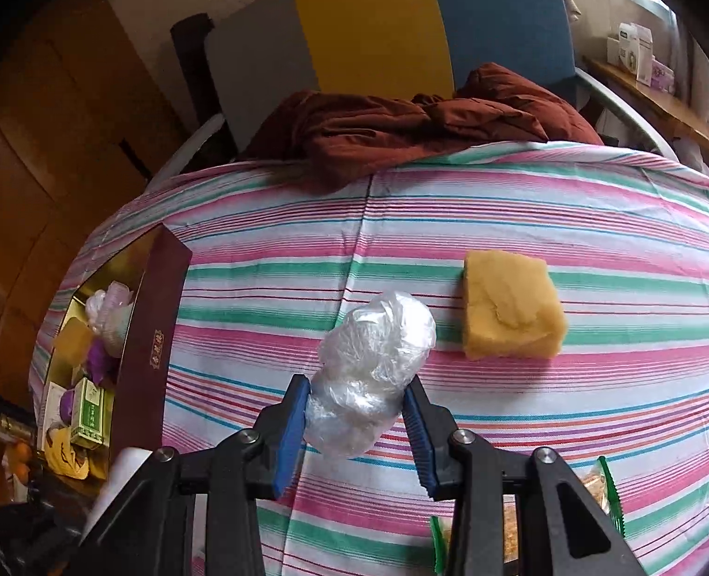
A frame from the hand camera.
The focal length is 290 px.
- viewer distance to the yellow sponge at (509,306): 139mm
